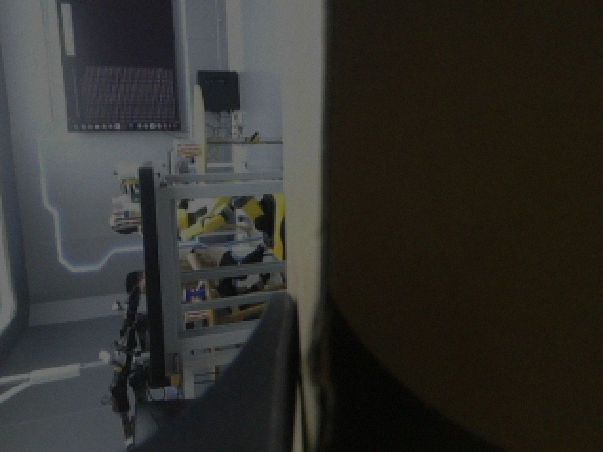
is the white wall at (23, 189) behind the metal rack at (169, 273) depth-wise Yes
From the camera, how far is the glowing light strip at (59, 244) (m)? Somewhere near 5.83 m.
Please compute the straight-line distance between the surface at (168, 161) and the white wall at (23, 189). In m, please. approx 1.68 m
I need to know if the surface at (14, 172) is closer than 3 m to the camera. No
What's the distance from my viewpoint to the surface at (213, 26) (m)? About 6.03 m from the camera.
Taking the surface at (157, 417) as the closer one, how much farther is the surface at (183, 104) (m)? by 4.26 m
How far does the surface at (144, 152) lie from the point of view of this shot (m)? About 5.97 m.
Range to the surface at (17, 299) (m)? About 5.46 m from the camera.
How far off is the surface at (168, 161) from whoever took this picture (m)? I'd say 6.09 m.
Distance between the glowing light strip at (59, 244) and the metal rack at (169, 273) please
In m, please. Best guess: 4.72 m.
